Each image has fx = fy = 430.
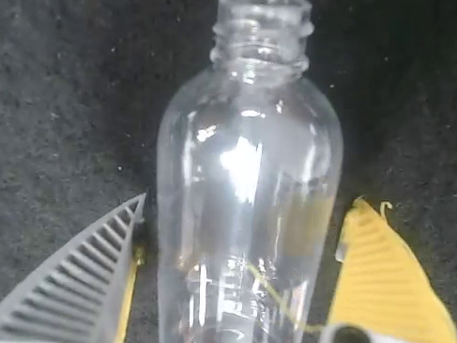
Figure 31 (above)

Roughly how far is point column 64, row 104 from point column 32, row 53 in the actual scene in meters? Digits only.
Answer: 0.015
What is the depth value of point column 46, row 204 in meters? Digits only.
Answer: 0.125
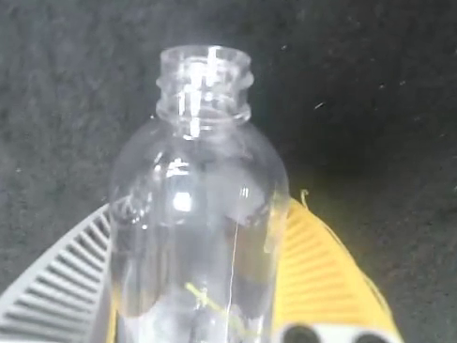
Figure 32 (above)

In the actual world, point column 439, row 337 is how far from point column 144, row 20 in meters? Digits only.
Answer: 0.149
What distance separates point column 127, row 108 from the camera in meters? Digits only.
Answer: 0.117
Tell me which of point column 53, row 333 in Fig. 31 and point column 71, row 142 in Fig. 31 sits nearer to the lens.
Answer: point column 53, row 333 in Fig. 31
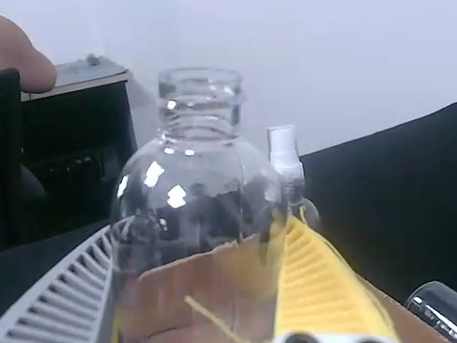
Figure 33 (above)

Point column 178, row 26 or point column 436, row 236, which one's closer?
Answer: point column 436, row 236
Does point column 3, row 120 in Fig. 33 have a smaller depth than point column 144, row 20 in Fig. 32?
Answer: No
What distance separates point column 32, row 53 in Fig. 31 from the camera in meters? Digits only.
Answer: 0.103
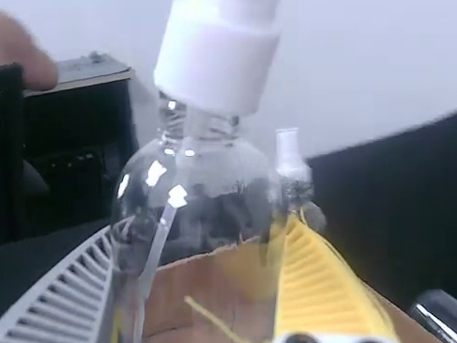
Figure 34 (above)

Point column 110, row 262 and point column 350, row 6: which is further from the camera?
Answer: point column 350, row 6
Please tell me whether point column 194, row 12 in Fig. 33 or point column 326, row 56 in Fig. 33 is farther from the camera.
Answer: point column 194, row 12 in Fig. 33
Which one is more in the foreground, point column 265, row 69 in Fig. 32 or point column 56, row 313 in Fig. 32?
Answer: point column 56, row 313 in Fig. 32
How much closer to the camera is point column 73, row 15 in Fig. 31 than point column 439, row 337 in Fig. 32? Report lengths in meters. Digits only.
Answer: 0.064
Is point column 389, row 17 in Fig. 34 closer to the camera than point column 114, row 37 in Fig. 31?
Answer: No
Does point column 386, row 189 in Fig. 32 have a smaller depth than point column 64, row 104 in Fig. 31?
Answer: No
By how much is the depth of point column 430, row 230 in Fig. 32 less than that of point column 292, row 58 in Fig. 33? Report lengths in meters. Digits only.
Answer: 0.863
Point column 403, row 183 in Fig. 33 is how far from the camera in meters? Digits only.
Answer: 0.516
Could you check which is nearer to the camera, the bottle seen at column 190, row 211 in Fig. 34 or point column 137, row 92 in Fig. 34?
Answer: bottle seen at column 190, row 211 in Fig. 34
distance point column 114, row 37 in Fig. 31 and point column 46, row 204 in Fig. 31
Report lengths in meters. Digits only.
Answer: 0.055
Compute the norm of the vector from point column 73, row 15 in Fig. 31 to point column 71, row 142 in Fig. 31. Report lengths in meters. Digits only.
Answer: 0.035
